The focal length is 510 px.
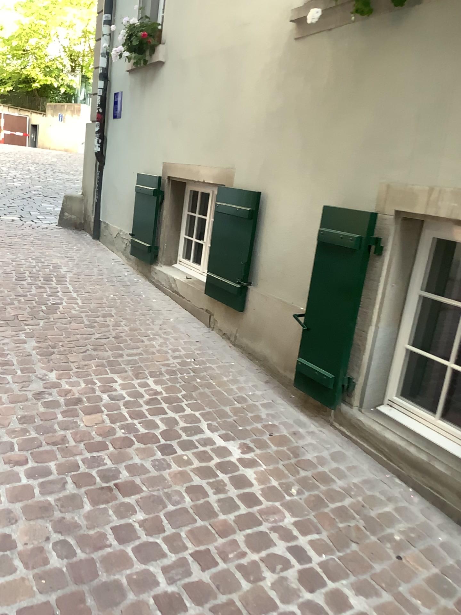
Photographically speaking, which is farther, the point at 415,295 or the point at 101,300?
the point at 101,300

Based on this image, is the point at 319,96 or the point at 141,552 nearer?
the point at 141,552

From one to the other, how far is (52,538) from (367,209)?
2.04 metres

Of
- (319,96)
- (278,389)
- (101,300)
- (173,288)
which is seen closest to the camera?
(319,96)

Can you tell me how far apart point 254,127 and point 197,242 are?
4.54ft

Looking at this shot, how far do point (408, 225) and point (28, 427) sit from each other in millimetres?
2026

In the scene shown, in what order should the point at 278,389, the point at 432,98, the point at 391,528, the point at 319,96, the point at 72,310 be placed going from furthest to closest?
the point at 72,310 → the point at 278,389 → the point at 319,96 → the point at 432,98 → the point at 391,528

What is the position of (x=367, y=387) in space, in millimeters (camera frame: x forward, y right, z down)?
(2689, 724, 452)

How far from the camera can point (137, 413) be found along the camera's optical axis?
258 centimetres

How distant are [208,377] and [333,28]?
6.86 feet

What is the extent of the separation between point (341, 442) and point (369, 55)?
196cm

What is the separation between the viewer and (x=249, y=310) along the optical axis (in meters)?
3.53

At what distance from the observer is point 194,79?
425cm

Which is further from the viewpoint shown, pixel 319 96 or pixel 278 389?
pixel 278 389

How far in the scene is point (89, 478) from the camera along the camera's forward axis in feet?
6.62

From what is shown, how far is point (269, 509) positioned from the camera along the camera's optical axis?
2037 mm

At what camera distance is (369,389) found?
2691 millimetres

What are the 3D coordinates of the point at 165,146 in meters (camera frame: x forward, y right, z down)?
(4.83, -0.60, -1.46)

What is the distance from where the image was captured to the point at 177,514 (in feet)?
6.28

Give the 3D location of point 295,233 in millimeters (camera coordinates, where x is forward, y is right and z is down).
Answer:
(3125, 402, -414)

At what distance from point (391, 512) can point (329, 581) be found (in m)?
0.54

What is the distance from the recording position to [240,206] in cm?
350

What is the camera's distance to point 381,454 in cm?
247
